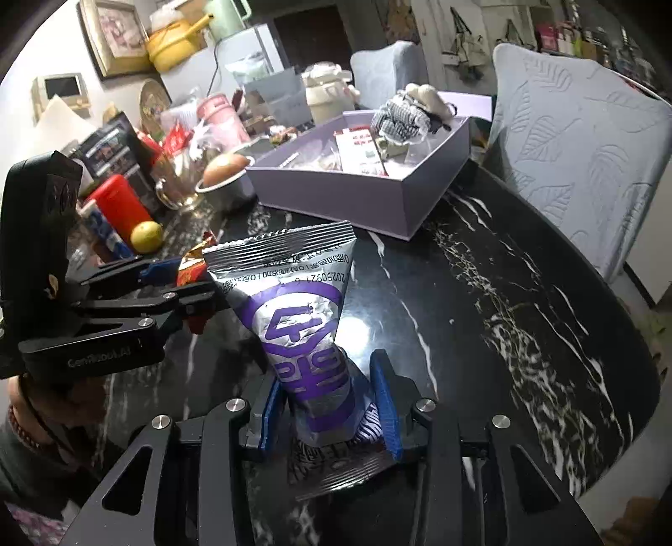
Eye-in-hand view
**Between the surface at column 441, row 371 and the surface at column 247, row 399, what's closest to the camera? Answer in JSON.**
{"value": "surface at column 247, row 399"}

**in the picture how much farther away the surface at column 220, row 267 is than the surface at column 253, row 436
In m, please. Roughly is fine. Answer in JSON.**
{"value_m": 0.03}

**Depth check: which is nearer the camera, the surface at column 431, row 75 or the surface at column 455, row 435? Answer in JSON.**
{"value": "surface at column 455, row 435"}

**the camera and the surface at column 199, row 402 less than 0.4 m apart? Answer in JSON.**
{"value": true}

